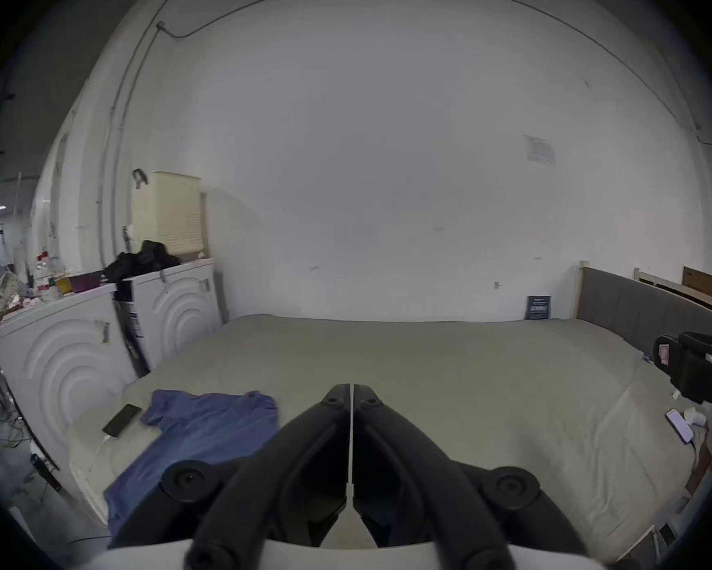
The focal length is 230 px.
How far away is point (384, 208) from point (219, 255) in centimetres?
103.9

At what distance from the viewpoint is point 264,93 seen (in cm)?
102.7

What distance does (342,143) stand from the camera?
3.495 ft

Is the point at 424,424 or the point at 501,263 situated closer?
the point at 424,424

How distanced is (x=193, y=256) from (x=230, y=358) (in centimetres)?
76.6

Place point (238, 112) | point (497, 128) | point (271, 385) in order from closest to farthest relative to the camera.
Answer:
point (271, 385)
point (497, 128)
point (238, 112)

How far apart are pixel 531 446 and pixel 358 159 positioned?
4.273ft

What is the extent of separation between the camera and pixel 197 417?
43.8 cm

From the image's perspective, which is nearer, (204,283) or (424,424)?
(424,424)

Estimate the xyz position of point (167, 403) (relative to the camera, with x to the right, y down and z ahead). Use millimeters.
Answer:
(-541, 336, 459)

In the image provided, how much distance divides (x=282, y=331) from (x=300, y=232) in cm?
52.2

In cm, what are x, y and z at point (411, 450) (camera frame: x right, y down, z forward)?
(1.8, 5.3, 6.1)

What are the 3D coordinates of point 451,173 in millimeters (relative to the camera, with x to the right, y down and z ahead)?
(488, -571, 1031)

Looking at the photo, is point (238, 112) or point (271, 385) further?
point (238, 112)

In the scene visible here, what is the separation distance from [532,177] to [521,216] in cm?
25.6

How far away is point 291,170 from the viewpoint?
3.699 feet

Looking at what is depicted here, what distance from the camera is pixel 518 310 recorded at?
1122 mm

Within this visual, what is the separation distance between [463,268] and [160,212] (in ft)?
5.189

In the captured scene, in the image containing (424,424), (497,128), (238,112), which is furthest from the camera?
(238,112)

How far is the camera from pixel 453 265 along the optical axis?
1.127 metres

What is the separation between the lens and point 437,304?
1.177m

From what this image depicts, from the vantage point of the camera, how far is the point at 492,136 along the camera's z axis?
0.949 m

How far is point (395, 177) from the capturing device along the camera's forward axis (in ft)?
3.525
